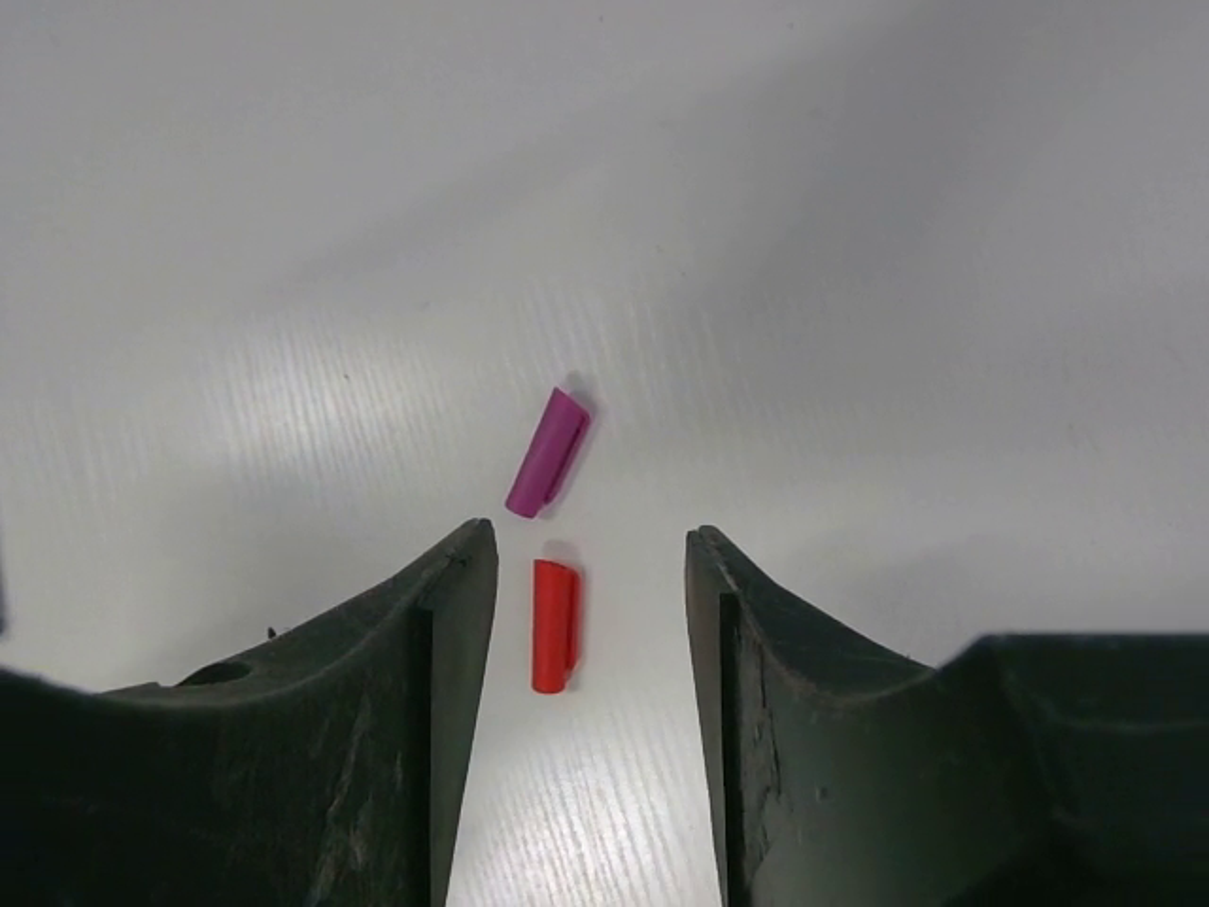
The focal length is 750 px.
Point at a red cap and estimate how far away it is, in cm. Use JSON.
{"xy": [550, 628], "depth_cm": 23.4}
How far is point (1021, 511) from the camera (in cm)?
21.5
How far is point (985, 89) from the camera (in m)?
0.219
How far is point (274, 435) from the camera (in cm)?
26.4
